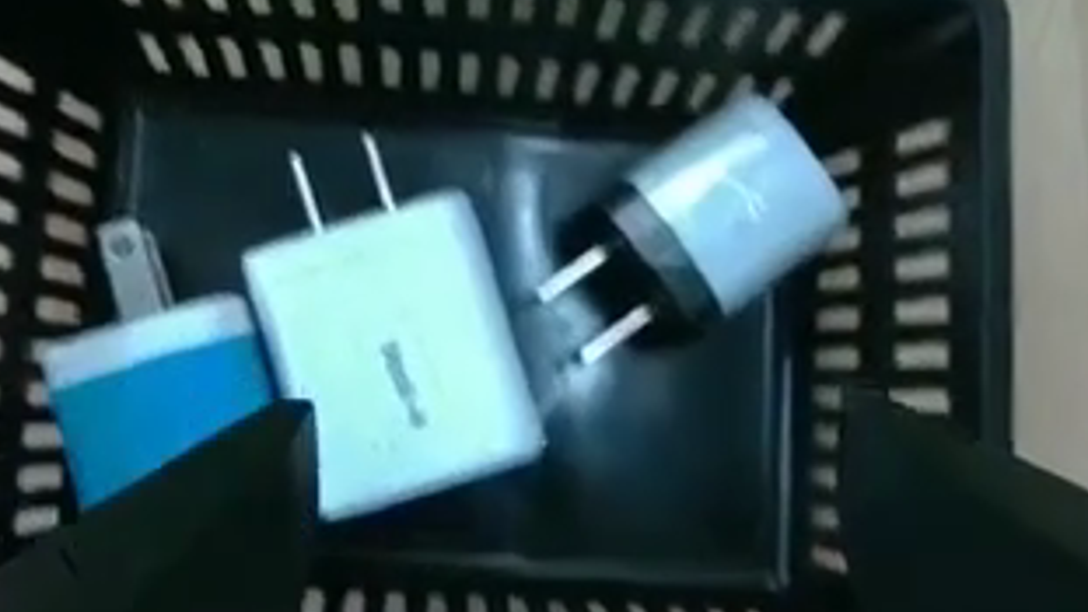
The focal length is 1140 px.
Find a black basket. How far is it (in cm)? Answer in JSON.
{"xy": [596, 603], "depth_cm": 19.2}
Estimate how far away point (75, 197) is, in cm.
19.2
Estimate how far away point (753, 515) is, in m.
0.203
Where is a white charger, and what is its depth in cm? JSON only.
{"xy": [372, 288], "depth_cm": 17.8}
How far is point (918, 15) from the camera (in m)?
0.169
